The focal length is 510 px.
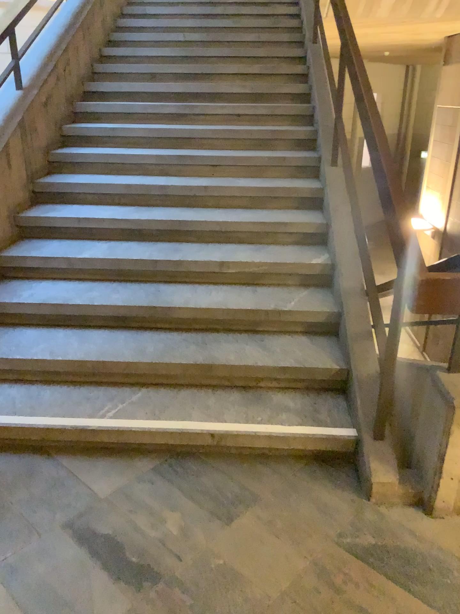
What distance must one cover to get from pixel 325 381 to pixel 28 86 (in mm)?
2753

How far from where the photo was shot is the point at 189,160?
3730 mm

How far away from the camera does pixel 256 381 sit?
246 centimetres

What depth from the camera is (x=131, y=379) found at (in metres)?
2.47

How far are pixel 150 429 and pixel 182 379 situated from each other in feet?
1.12

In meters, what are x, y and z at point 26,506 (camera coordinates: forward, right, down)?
(1.95, -0.78, 0.79)

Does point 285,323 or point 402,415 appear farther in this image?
point 285,323

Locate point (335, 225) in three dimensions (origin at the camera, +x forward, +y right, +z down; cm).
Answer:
(288, 60, -42)

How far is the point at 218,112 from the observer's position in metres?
4.19

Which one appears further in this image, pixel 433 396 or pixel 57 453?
pixel 57 453

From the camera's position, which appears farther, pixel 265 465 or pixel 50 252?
pixel 50 252

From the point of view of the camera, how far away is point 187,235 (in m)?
3.17

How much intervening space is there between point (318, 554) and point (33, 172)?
2.86 m

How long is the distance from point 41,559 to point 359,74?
2518mm

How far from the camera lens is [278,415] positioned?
2275 millimetres

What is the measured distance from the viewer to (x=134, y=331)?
267 cm

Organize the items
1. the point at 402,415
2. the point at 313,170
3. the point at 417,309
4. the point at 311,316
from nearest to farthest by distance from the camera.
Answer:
the point at 417,309
the point at 402,415
the point at 311,316
the point at 313,170

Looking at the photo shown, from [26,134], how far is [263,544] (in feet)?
9.26

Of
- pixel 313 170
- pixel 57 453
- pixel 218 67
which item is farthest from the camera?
pixel 218 67

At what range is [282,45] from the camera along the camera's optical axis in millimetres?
4629

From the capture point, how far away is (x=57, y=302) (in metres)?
2.79

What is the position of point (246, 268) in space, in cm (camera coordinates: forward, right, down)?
(292, 10, -18)

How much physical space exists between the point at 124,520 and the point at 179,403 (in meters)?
0.60
